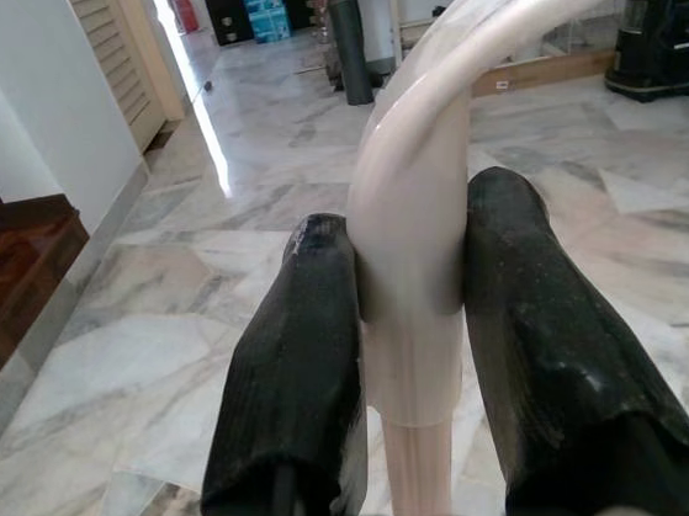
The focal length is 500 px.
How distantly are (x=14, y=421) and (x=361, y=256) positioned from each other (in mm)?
1343

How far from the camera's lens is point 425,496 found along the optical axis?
136 millimetres

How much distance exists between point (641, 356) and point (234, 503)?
6.7 cm

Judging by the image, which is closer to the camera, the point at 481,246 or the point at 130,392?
the point at 481,246

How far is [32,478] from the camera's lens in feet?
3.34

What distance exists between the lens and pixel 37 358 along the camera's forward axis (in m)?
1.26

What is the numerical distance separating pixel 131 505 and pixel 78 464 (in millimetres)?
173

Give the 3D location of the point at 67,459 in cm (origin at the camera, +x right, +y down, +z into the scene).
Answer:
(-55.9, 40.6, 103.7)

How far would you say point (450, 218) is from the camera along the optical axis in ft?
0.26

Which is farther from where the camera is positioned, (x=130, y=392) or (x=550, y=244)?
(x=130, y=392)

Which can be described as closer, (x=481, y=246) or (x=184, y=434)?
(x=481, y=246)

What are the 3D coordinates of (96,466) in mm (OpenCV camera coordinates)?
(-486, 408, 1009)

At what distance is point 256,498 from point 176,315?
1.33m

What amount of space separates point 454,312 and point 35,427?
1292 mm

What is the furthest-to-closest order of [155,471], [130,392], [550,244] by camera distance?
[130,392] → [155,471] → [550,244]

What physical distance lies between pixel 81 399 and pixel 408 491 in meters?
1.22

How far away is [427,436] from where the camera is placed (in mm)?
119

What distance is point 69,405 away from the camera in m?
1.15

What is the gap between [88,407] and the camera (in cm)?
113.8

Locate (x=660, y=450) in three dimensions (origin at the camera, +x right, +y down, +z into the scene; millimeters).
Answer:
(44, 27, 70)

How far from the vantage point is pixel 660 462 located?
6.9 cm

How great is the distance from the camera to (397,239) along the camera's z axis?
7.9cm

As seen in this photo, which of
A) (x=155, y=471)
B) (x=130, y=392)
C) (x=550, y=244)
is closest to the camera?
(x=550, y=244)
